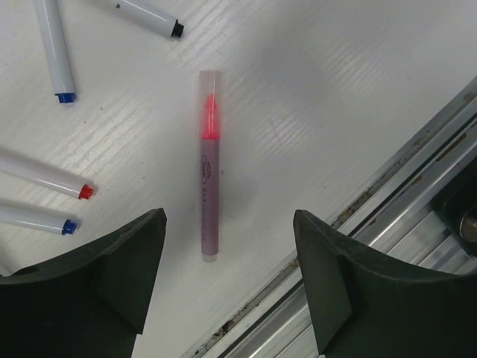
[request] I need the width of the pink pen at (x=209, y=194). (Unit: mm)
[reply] Something like 12 mm.
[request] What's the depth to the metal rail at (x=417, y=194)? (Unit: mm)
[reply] Around 218 mm.
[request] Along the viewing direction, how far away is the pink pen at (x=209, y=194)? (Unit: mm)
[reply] That's 182 mm.
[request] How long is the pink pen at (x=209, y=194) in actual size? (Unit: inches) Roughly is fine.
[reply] 5 in end to end.
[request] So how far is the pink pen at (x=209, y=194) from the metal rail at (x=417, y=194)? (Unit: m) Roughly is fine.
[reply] roughly 0.16 m
